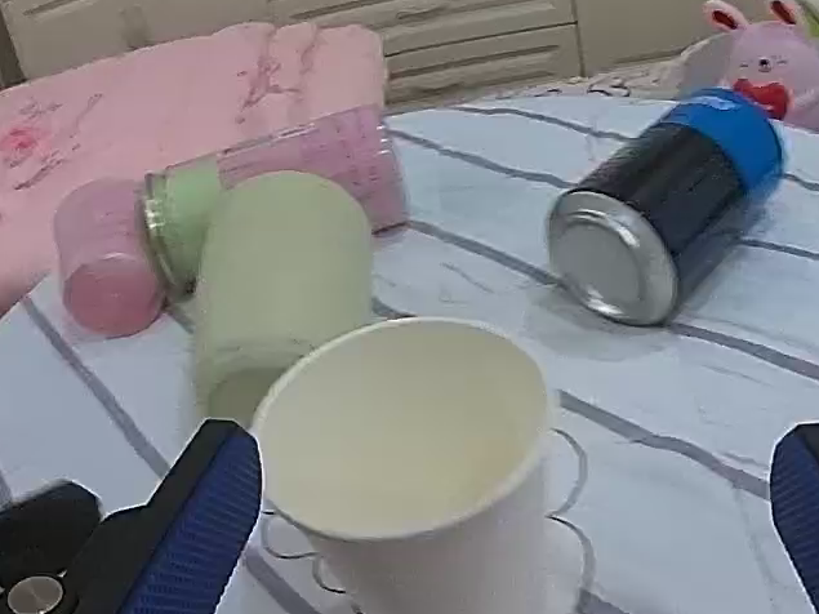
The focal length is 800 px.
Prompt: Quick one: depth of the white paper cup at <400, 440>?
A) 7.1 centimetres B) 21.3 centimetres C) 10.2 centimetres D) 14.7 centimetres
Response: B

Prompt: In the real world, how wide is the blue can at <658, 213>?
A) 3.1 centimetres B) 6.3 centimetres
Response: B

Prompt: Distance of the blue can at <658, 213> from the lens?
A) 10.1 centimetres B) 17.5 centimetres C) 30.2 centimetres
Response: C

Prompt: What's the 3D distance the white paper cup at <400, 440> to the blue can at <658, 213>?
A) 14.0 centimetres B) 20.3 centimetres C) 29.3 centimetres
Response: A

